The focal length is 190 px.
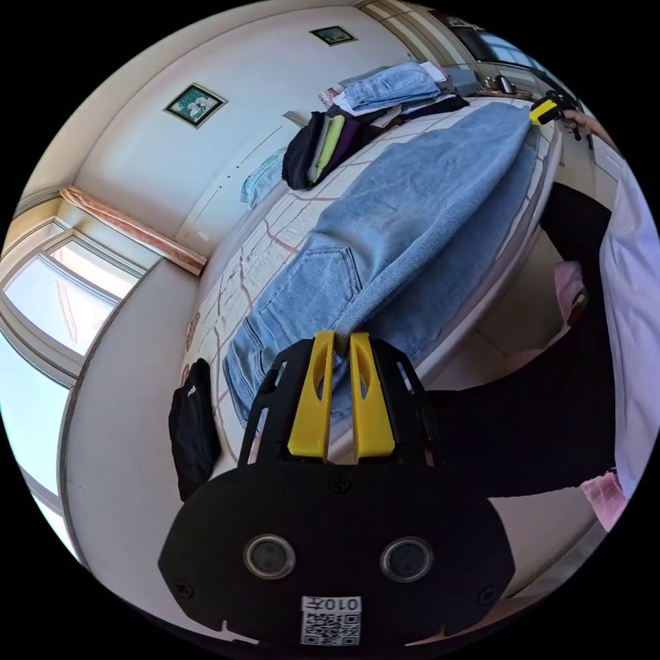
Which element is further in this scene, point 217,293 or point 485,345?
point 217,293

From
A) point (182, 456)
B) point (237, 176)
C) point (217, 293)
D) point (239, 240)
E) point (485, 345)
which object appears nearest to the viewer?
point (182, 456)

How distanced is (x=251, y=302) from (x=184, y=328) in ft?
3.950

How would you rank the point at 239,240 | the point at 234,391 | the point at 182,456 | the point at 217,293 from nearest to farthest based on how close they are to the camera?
the point at 234,391, the point at 182,456, the point at 217,293, the point at 239,240

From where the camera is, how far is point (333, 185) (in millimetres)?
571

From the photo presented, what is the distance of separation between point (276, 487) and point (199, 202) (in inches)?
114.36

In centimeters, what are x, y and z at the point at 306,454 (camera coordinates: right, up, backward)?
(-0.9, -4.2, -6.1)

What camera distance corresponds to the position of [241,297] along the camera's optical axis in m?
0.659

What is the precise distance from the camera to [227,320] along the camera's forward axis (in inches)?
26.14

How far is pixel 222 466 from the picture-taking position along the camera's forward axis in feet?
1.245

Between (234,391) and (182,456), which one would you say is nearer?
(234,391)

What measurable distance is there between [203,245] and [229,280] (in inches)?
74.55

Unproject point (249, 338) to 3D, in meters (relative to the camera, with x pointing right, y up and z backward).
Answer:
(-0.156, -0.003, -0.343)

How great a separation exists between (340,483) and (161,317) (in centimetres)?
180.9

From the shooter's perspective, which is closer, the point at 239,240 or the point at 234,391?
the point at 234,391

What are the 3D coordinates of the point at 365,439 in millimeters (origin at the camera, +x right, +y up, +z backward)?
(12, -38, -65)

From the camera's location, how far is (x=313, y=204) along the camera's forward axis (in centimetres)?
59.3

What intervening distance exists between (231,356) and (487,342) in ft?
3.278

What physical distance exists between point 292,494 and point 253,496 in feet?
0.039

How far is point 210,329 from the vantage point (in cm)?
79.3

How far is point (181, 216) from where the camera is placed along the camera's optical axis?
1707 millimetres

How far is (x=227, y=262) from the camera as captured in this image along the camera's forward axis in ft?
3.822

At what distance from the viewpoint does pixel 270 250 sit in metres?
0.652
